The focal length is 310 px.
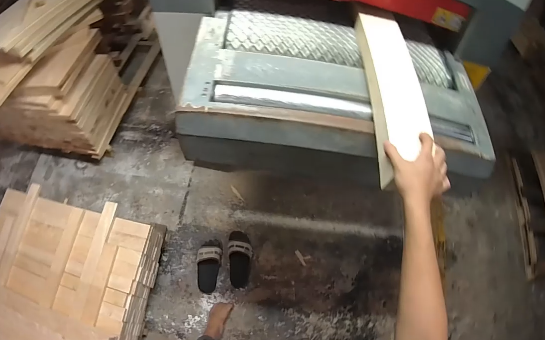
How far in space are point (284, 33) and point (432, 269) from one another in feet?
2.078

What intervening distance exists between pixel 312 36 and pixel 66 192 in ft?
4.996

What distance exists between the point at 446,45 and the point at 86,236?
1520 millimetres

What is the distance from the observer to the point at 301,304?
4.342 ft

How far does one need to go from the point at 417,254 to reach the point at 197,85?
537 millimetres

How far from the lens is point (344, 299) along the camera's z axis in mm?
1361

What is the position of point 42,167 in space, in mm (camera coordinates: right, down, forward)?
(-1407, -37, 1506)

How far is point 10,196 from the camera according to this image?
3.488ft

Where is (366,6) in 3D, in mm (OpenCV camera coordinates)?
(300, -473, 783)

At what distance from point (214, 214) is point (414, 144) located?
1.161 meters

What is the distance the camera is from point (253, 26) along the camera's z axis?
2.424 feet

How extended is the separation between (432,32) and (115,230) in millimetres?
1384

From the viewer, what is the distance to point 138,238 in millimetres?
1088

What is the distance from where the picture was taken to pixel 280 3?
805mm

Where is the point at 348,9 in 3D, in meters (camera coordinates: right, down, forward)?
(0.246, -0.464, 0.794)

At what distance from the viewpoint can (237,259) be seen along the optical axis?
1.400 metres

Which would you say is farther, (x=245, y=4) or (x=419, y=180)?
(x=245, y=4)

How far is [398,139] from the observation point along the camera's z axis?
0.530 meters

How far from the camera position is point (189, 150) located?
683mm
